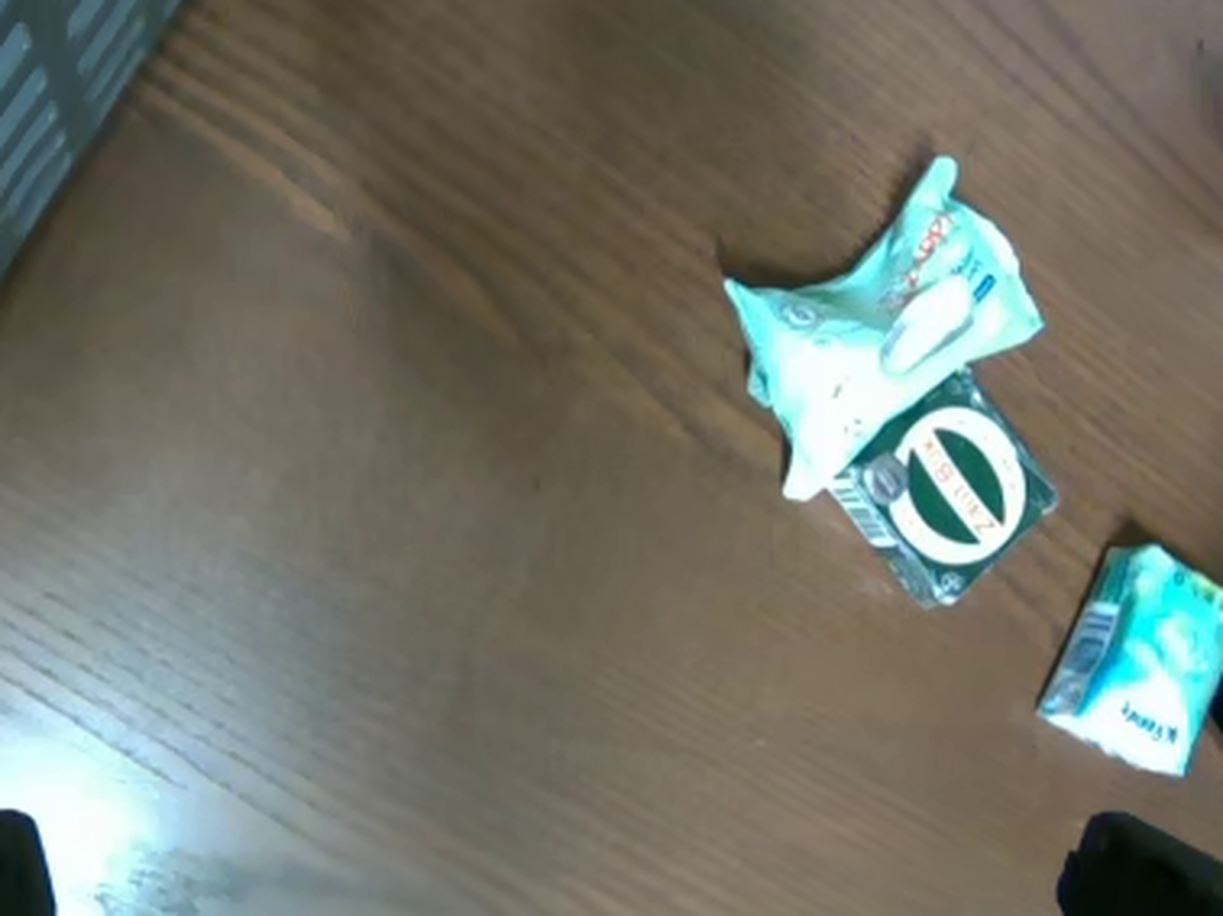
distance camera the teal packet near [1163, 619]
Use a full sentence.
Measured from the camera, the teal packet near [1163, 619] is 39 centimeters away.
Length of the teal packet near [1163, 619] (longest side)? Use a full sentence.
Physically, the teal packet near [1163, 619] is about 8 centimeters in length.
